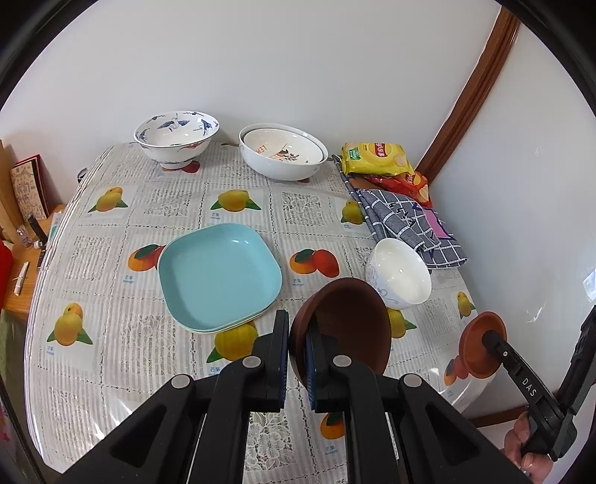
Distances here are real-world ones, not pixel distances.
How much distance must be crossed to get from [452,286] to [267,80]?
0.65 m

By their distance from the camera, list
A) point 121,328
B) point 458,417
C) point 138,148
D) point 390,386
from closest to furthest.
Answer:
point 458,417 → point 390,386 → point 121,328 → point 138,148

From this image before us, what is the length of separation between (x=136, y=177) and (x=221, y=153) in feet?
0.68

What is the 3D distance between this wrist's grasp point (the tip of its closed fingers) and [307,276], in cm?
21.9

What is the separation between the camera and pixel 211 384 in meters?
0.07

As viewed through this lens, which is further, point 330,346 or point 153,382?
point 153,382

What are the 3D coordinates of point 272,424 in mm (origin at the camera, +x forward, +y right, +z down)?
(213, -25, 190)

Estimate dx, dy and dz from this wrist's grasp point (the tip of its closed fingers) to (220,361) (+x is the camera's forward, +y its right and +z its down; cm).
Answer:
(11.0, -8.6, 8.5)

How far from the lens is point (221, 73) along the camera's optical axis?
14.44 inches

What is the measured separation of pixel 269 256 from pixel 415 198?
1.518 feet

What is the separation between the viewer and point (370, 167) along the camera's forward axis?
0.51 metres

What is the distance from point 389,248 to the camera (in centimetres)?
37.1

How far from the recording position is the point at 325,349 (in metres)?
0.09

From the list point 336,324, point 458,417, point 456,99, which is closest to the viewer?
point 458,417

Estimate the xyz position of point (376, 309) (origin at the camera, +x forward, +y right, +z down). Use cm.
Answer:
(13.2, 5.0, 3.1)

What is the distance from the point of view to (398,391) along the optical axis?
65 mm

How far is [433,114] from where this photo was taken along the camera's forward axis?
1.704 feet

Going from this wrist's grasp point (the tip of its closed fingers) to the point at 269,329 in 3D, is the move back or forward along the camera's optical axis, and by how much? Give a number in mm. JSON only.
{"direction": "forward", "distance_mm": 152}

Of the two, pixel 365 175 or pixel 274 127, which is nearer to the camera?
pixel 274 127

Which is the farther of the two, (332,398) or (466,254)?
(466,254)

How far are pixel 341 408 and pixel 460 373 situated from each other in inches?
16.81

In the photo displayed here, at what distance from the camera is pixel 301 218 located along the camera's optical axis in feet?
1.37

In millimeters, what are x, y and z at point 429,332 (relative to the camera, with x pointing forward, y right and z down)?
(351, 247, 133)

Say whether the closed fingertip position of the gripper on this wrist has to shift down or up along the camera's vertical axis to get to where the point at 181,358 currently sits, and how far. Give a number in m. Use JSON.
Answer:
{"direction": "down", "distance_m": 0.081}

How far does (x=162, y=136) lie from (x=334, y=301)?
520 mm

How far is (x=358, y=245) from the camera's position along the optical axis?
41.9 cm

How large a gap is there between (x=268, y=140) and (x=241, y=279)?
1.212ft
